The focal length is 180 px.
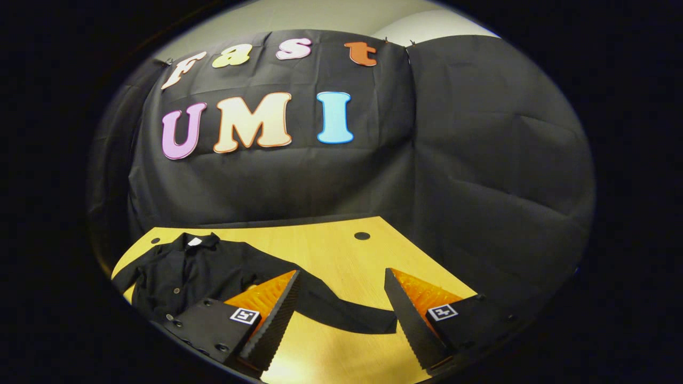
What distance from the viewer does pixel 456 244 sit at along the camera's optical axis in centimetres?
71.7

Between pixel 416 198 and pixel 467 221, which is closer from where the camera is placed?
pixel 467 221

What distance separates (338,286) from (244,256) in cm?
26.2

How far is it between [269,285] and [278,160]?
27.47 inches

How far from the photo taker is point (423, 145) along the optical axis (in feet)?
2.678

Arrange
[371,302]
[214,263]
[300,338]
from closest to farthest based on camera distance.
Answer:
1. [300,338]
2. [371,302]
3. [214,263]

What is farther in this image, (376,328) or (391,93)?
(391,93)

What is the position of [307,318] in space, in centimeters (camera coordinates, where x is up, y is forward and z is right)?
(-20.7, 23.6, -4.9)

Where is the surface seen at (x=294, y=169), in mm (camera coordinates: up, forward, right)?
(195, 741, -185)

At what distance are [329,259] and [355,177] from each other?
20.56 inches

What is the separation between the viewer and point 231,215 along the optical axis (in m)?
0.713

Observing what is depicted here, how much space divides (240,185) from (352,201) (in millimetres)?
544

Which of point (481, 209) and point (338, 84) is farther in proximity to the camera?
point (338, 84)

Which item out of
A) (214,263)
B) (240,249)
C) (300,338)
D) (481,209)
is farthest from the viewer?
(481,209)

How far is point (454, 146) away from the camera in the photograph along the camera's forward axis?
25.72 inches

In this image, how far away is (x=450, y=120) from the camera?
0.627m

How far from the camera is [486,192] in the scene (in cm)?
54.5

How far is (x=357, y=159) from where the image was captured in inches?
31.71

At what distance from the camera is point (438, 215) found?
81.6 centimetres

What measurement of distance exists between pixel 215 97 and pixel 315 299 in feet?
3.238

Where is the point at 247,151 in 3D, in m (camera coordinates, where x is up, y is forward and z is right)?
(0.285, 0.656, -0.387)

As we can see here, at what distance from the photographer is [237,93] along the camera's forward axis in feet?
1.795

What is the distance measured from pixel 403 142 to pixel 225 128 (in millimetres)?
888
